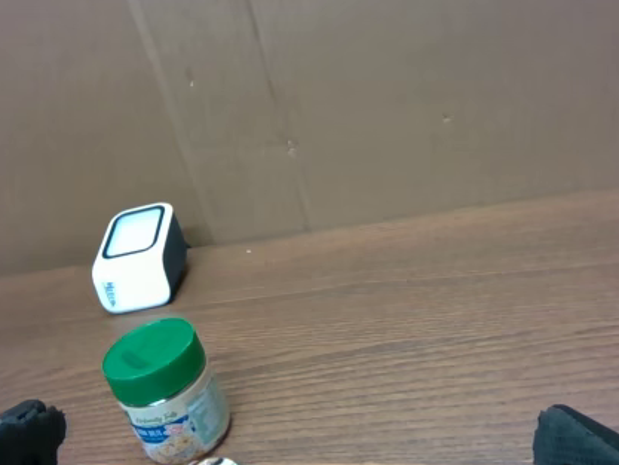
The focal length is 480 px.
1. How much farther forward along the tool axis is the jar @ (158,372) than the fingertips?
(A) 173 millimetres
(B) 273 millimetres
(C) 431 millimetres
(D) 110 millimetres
(A) 173 millimetres
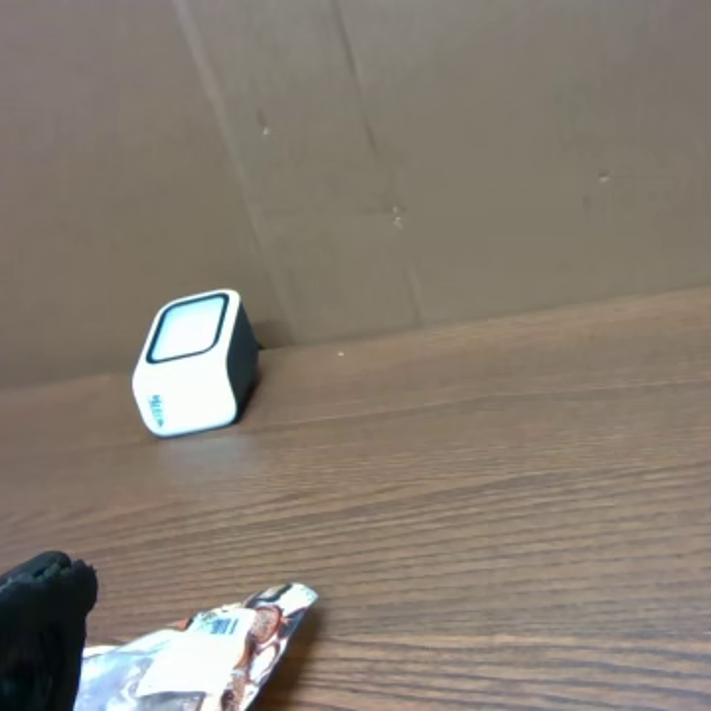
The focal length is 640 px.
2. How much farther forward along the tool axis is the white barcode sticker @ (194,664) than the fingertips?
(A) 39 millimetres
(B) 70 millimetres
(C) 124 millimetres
(C) 124 millimetres
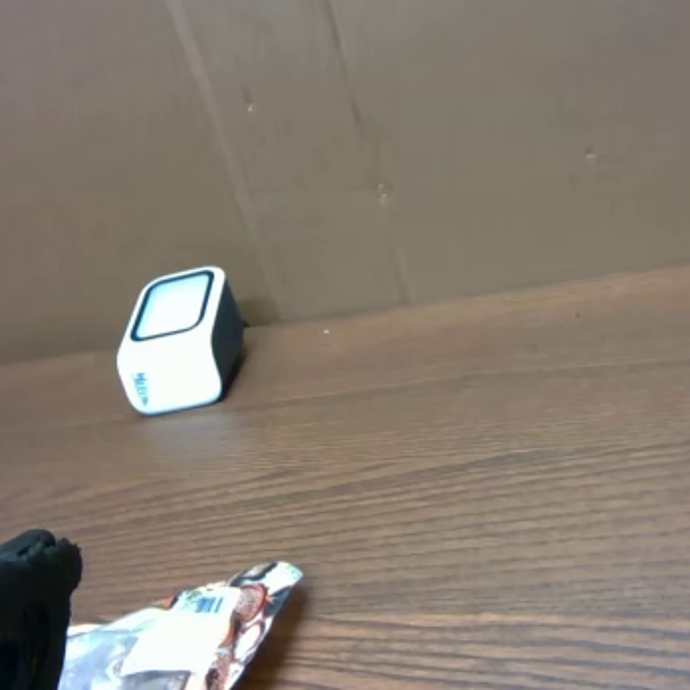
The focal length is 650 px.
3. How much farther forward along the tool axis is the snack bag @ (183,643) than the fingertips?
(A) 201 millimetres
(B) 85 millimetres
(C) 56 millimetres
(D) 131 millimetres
(D) 131 millimetres
